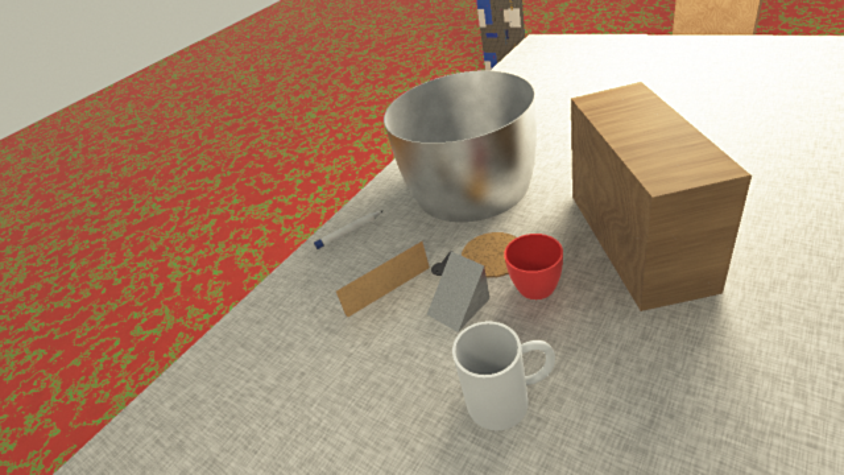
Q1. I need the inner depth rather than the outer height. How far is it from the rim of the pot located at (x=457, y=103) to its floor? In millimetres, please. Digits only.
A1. 163

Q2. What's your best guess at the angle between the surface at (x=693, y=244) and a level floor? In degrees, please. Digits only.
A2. 90

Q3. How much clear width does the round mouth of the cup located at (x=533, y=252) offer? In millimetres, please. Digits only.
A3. 71

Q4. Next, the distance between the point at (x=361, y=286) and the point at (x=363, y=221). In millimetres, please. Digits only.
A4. 197

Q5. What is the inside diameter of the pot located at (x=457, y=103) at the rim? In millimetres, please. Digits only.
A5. 244

